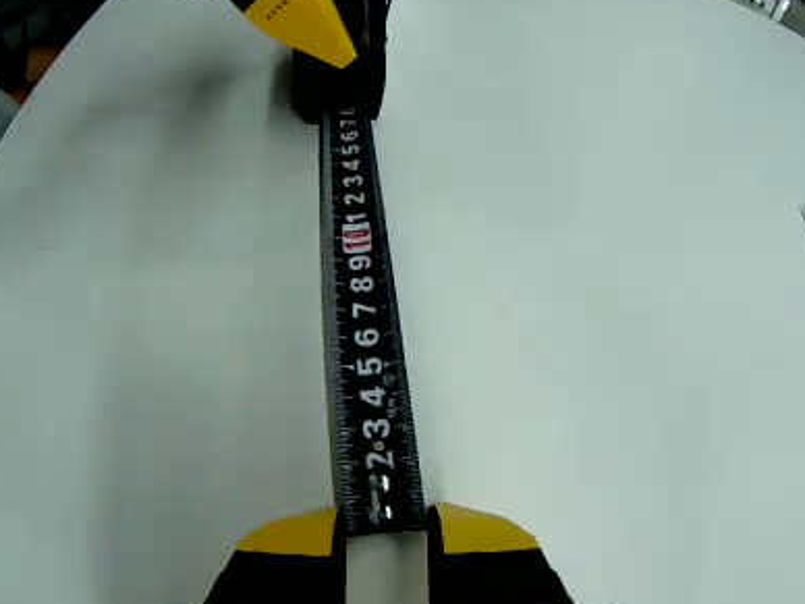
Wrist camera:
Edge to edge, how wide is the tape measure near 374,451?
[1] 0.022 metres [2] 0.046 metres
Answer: [1]
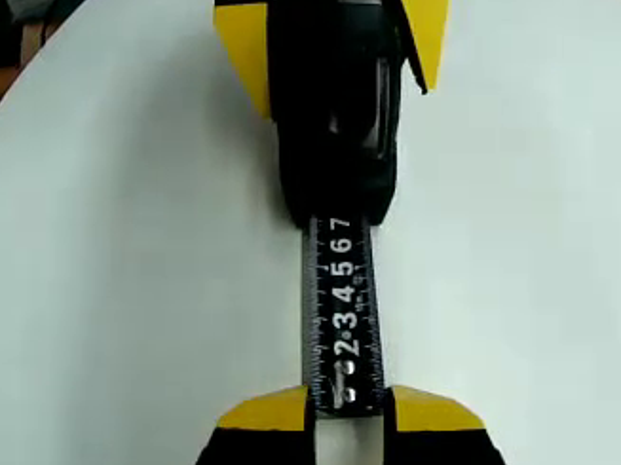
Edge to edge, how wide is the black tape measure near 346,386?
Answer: 0.023 metres
